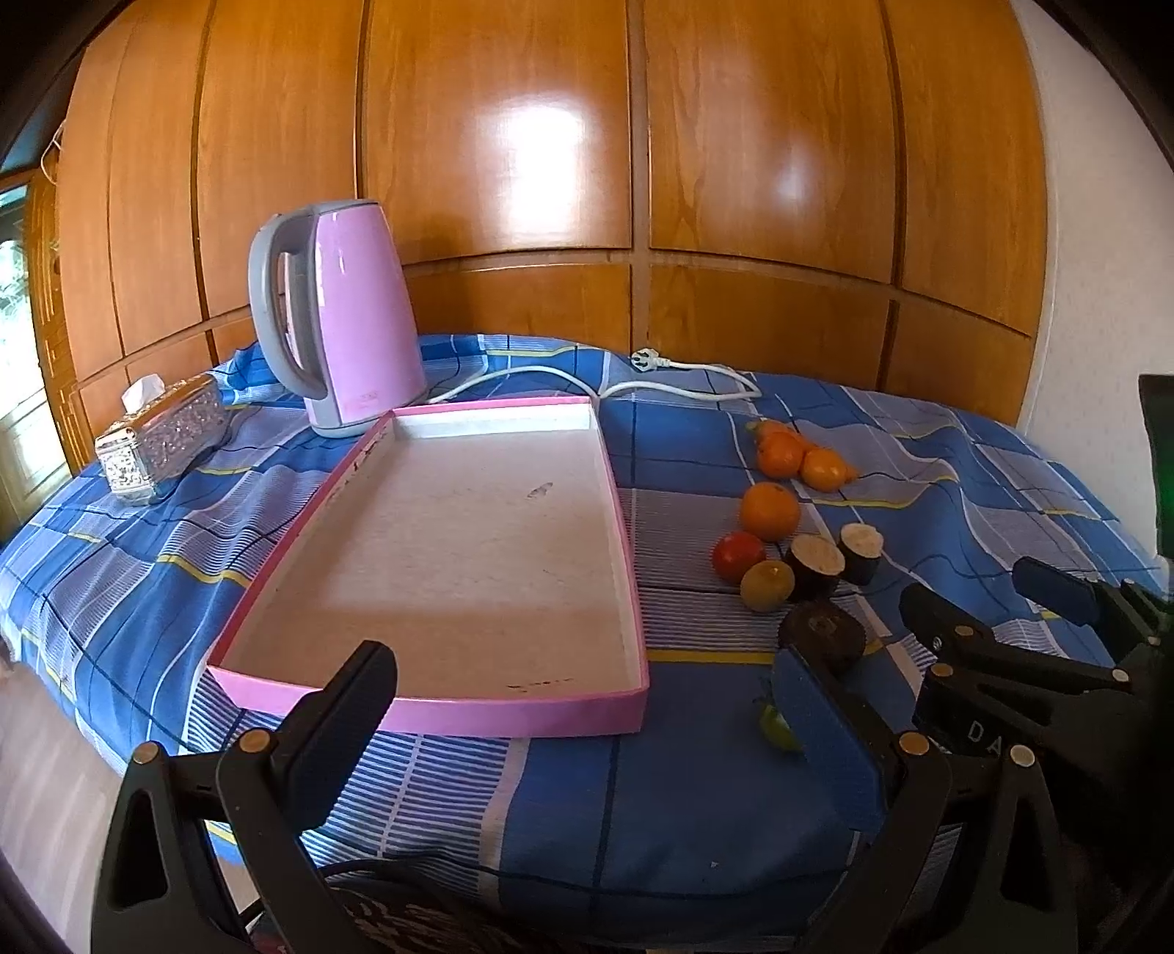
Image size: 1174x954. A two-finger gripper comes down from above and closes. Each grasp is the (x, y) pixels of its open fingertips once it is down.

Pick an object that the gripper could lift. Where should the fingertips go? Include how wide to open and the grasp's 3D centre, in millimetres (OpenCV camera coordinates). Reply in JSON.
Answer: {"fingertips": [[591, 564], [655, 580]], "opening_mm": 34, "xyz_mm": [20, 31, 226]}

